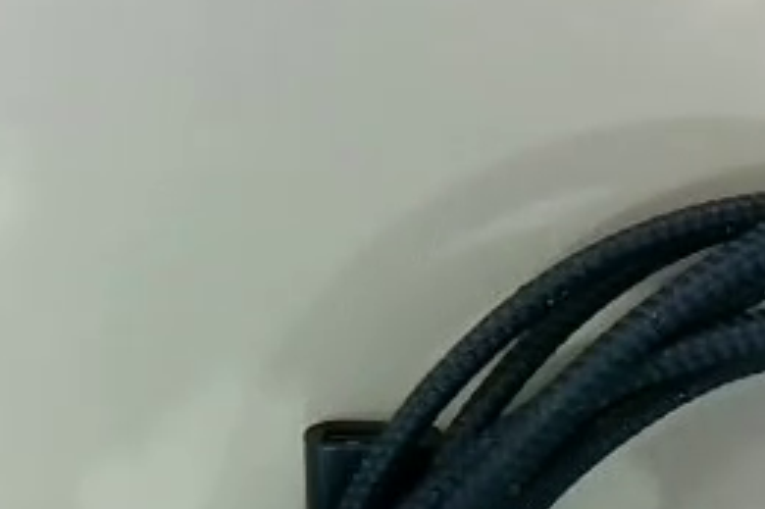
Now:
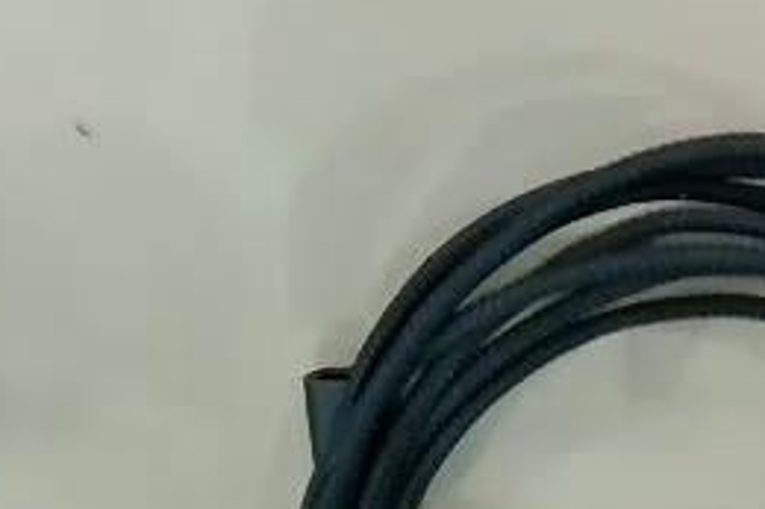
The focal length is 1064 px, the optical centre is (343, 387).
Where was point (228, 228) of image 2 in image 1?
out of view
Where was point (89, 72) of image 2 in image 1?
out of view
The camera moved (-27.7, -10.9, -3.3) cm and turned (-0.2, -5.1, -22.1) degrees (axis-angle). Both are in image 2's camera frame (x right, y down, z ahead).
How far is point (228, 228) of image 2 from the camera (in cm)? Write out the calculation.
Match in image 1: out of view, so can't triangulate
Depth ≈ 19.2 cm
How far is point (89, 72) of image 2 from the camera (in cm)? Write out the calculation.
Match in image 1: out of view, so can't triangulate
Depth ≈ 18.8 cm
